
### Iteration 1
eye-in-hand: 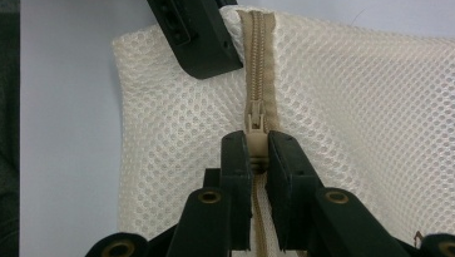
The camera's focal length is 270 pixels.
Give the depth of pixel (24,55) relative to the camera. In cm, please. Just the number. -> 14.9
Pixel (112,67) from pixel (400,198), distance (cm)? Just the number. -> 17.9
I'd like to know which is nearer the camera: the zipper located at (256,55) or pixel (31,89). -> zipper located at (256,55)

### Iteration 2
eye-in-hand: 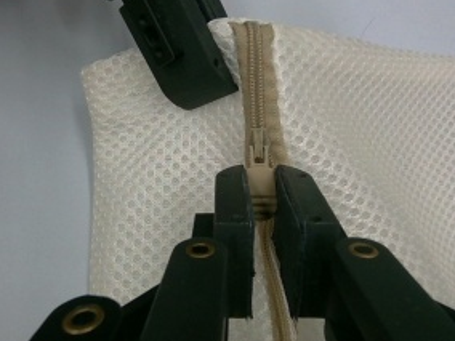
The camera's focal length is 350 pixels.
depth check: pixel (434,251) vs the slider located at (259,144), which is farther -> pixel (434,251)

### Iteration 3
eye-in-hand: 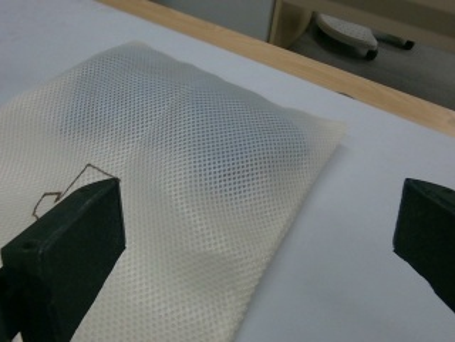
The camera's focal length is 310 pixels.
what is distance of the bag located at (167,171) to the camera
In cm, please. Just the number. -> 24.3
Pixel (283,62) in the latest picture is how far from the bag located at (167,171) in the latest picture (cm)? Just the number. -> 30.1
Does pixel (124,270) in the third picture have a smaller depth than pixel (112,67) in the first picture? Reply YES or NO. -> NO
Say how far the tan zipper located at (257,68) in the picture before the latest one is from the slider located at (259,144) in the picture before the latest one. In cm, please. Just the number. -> 2.6
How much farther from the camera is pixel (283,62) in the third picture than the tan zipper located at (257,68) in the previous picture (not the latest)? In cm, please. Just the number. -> 34.9
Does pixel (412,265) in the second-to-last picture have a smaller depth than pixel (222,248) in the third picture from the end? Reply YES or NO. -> NO
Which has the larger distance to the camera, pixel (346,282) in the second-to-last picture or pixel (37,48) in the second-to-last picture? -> pixel (37,48) in the second-to-last picture
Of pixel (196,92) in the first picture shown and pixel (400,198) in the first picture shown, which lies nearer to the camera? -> pixel (196,92) in the first picture shown
